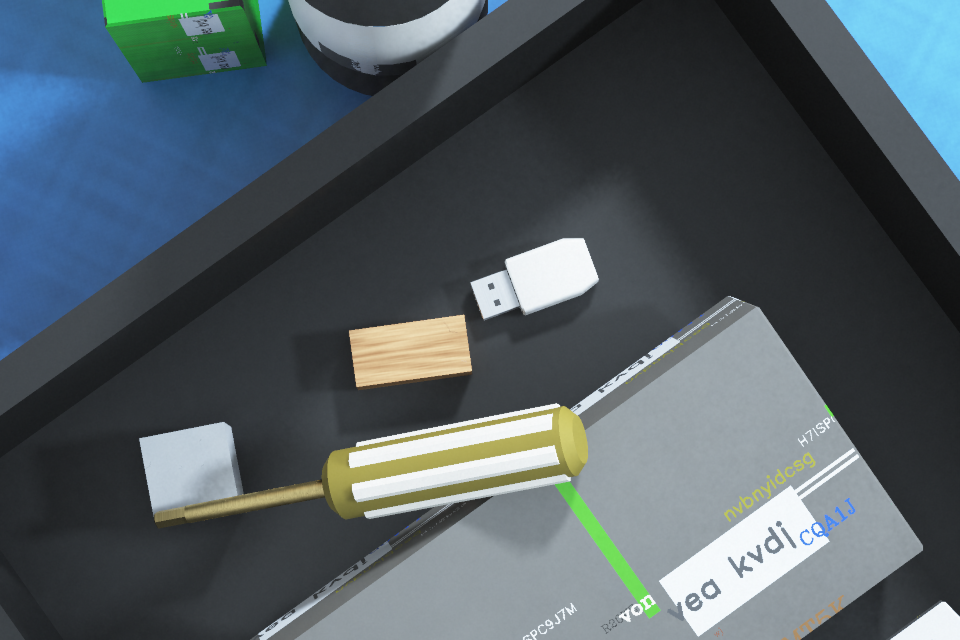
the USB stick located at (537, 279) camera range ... 91.0 cm
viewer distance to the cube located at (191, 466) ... 89.0 cm
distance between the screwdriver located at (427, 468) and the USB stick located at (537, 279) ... 8.7 cm
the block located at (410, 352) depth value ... 90.4 cm
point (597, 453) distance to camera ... 85.9 cm
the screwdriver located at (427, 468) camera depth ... 85.0 cm
